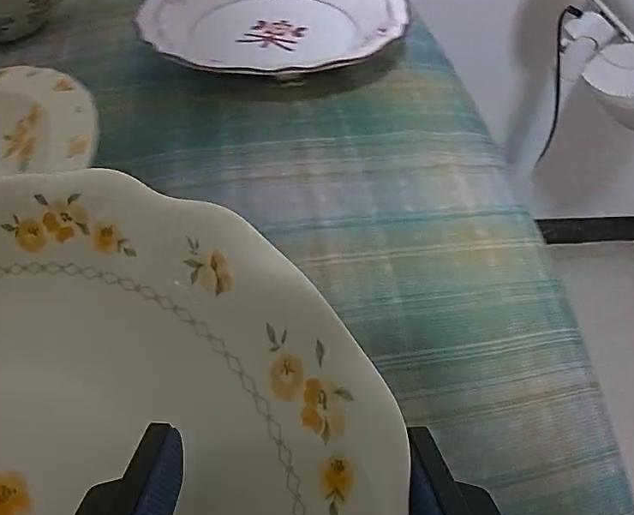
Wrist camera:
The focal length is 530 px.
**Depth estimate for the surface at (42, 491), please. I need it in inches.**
About 5 in.

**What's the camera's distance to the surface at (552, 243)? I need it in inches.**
About 47 in.

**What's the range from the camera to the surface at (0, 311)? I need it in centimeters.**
About 14 cm.

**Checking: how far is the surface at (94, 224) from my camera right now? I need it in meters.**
About 0.14 m.

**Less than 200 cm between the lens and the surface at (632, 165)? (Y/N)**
Y.

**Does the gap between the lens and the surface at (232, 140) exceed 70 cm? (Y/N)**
N.

